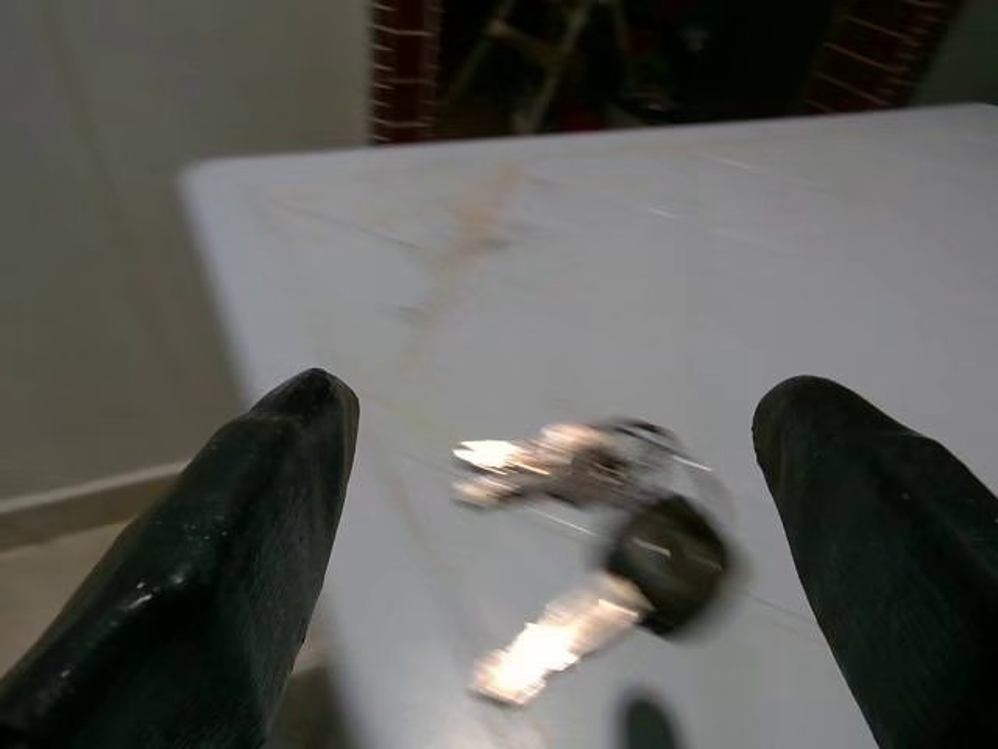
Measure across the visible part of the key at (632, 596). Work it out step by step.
Real span ≈ 6.9 cm
Endpoints: (516, 706), (710, 523)
Span in the image = sqrt((710 - 516)^2 + (706 - 523)^2) = 267 px
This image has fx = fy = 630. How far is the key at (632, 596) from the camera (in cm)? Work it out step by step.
Depth = focal length * real span / span in the image = 630 * 6.9 / 267 = 16.3 cm
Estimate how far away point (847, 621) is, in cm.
7.7
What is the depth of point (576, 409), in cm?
21.4
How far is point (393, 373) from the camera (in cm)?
21.8
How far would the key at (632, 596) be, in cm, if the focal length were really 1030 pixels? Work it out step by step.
Depth = focal length * real span / span in the image = 1030 * 6.9 / 267 = 26.6 cm
